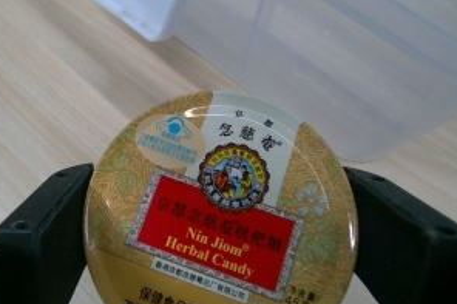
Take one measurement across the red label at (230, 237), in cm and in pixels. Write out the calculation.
Actual size ≈ 3.1 cm
Edge pixels: (149, 208), (286, 257)
Size in the image = √((286 - 149)² + (257 - 208)²) = 145 px
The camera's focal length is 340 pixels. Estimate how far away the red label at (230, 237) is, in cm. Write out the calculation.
Depth = focal length × actual size / size in the image = 340 × 3.1 / 145 = 7.3 cm
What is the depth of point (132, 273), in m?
0.070
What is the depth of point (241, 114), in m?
0.077
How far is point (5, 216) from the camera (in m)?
0.181
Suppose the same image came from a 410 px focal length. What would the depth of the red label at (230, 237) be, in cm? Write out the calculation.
Depth = focal length × actual size / size in the image = 410 × 3.1 / 145 = 8.8 cm
